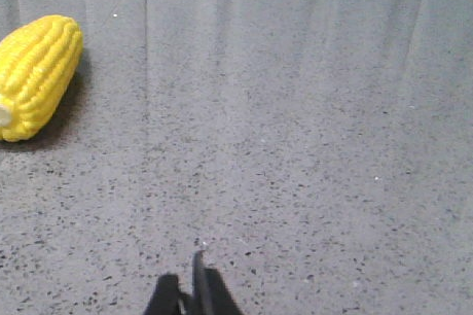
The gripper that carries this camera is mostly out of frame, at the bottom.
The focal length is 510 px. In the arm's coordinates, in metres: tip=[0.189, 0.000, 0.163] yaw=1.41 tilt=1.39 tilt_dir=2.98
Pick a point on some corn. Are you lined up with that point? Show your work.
Corn: pixel (13, 89)
Going straight down, the gripper lands: below the image
Gap right in the image ≈ -0.096 m
Gap up in the image ≈ 0.177 m
Image right, in the arm's axes = (cos(yaw), sin(yaw)) = (cos(1.41), sin(1.41)) = (0.160, 0.987)
Image up, in the arm's axes = (-sin(yaw), cos(yaw)) = (-0.987, 0.160)
Move = gap right × image right + gap up × image up = -0.096 × (0.160, 0.987) + 0.177 × (-0.987, 0.160) = (-0.190, -0.066) m
Target = tip + move = (0.189, 0.000) + (-0.190, -0.066) = (-0.001, -0.066) m
Distance to move = √((-0.190)² + (-0.066)²) = 0.201 m
Lined up (within 0.02 m)? 0.201 ≥ 0.02, so no
